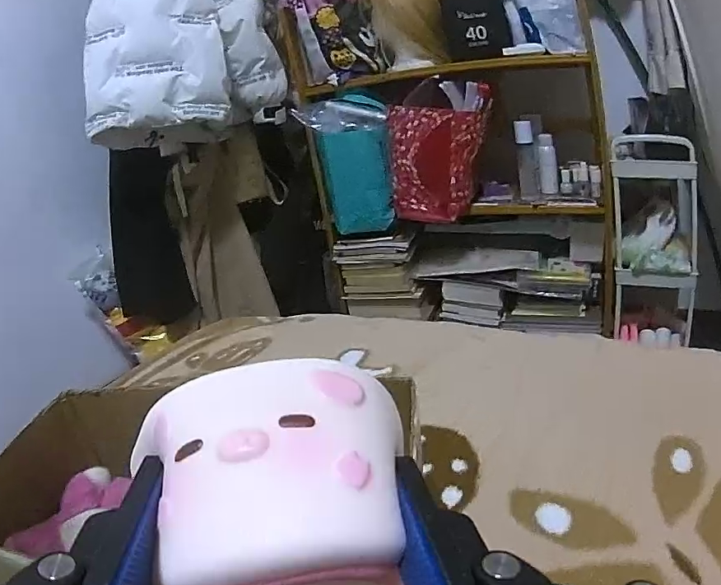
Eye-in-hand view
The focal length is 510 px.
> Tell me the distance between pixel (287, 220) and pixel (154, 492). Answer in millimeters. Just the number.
1267
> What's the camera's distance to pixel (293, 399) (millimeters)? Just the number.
113
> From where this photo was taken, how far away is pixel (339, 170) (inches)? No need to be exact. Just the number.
45
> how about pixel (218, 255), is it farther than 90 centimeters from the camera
yep
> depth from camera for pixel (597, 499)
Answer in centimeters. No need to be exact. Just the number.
30
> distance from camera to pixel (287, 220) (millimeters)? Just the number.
1330
